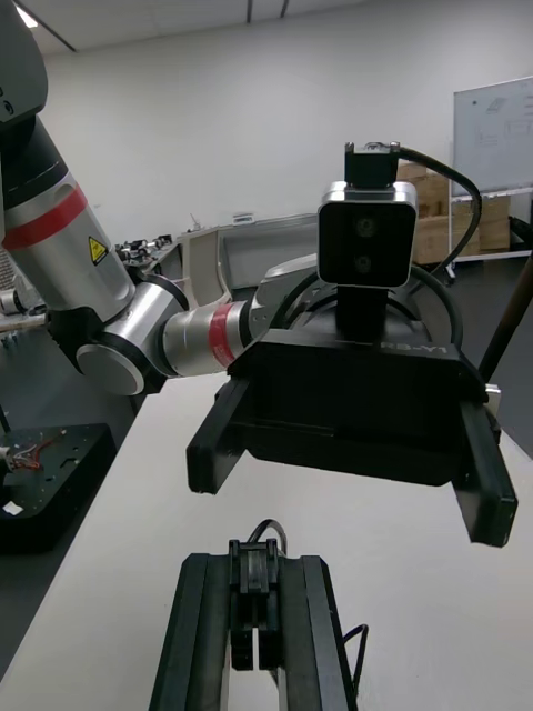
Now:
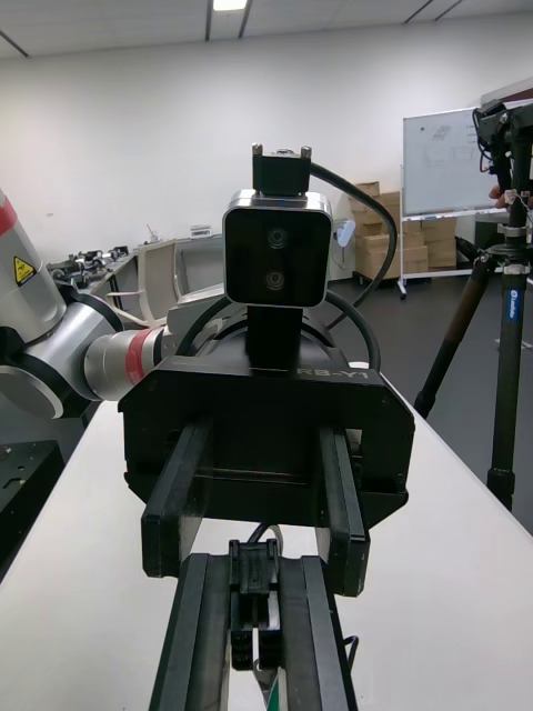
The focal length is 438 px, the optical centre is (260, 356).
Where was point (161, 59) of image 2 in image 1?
[203, 45]
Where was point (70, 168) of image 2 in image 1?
[116, 159]
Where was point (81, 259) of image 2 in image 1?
[127, 248]
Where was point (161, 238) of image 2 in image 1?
[204, 226]
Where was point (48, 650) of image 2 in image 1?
[112, 616]
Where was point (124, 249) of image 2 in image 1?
[168, 238]
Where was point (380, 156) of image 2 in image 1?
[428, 133]
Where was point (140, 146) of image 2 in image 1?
[183, 134]
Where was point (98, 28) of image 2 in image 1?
[141, 17]
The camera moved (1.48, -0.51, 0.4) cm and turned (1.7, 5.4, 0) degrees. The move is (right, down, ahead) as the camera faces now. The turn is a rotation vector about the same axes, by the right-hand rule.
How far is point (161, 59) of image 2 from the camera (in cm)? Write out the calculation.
In image 1: (203, 45)
Lens distortion: too large to triangulate
Estimated depth ≈ 416.6 cm
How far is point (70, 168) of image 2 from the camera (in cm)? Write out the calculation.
In image 1: (116, 159)
Lens distortion: small
Corrected for the turn = (116, 159) rotated by (-1.7, -5.4, 0) degrees = (71, 168)
Shift in x = 71 - 70 = 1 px, too small to triangulate
Estimated depth ≈ 431.7 cm
